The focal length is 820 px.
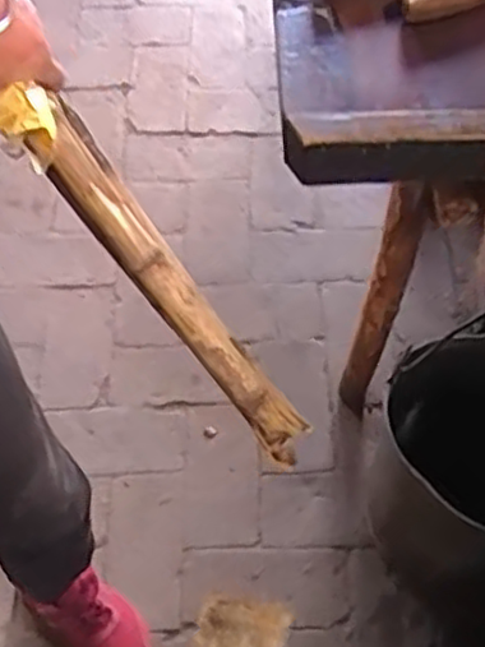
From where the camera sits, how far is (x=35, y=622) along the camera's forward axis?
1.17 metres

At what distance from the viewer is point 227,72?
181.5cm

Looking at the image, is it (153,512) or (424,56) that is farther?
(153,512)

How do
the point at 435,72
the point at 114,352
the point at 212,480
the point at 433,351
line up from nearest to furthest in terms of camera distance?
the point at 435,72
the point at 433,351
the point at 212,480
the point at 114,352

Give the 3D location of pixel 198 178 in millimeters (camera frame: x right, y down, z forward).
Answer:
(-82, -276, 1617)

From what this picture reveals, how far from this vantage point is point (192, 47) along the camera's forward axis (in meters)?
1.85

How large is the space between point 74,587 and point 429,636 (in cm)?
50.7

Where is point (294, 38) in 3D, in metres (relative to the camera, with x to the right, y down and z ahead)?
(0.045, -0.238, 0.712)

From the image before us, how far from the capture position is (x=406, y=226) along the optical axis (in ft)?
2.93

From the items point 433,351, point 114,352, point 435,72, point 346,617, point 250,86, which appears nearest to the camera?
point 435,72

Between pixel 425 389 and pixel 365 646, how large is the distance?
401 millimetres

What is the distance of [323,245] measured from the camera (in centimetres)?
152.1

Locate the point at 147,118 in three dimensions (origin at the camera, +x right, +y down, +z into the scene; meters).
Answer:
(-0.190, -0.413, 1.729)

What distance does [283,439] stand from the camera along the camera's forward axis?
75.4 cm

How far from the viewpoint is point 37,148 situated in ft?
2.20

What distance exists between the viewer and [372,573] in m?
1.17

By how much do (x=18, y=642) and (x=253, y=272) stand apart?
2.380 feet

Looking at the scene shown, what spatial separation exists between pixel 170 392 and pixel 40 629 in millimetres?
419

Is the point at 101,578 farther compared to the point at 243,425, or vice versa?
the point at 243,425

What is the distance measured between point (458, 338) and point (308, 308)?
0.48 meters

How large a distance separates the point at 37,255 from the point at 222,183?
37.4 centimetres

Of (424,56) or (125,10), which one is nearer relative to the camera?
(424,56)

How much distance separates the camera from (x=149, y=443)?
1.31m
